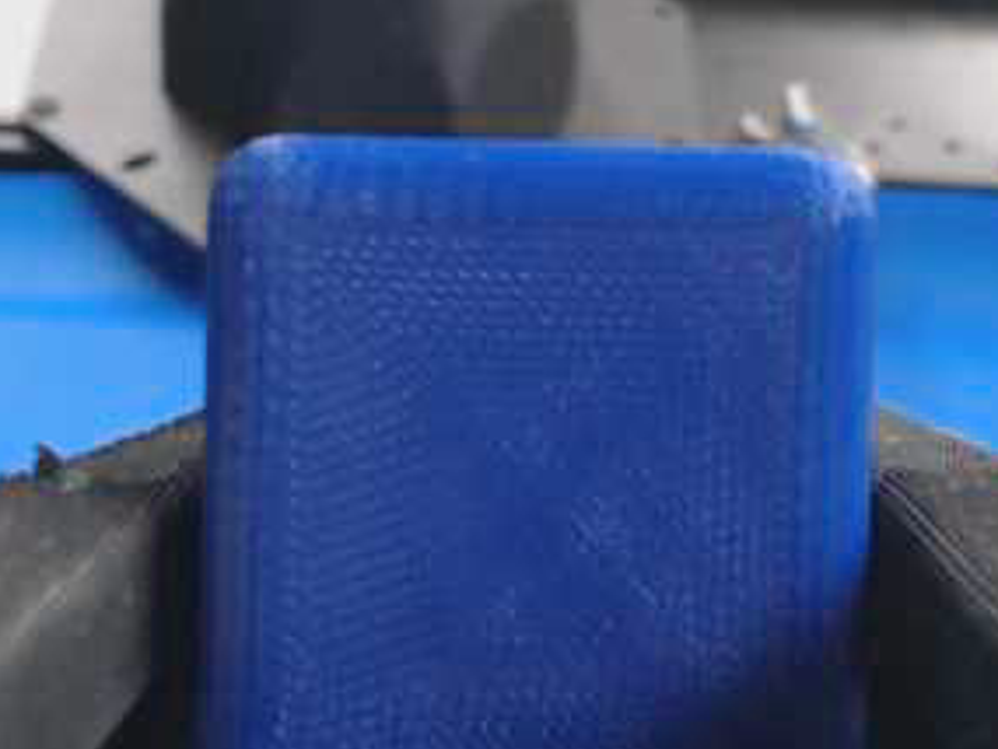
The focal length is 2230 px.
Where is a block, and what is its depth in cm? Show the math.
Position in the image: (537, 484)
Endpoints: (209, 481), (875, 494)
Size in pixels = sqrt((875 - 209)**2 + (494 - 481)**2) = 666 px
Physical size ~ 3.9 cm
Distance from the camera = focal length * physical size / size in pixels = 2230 * 3.9 / 666 = 13.1 cm
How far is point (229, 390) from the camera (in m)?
0.13
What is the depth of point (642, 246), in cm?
12.7
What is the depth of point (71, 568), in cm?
11.8
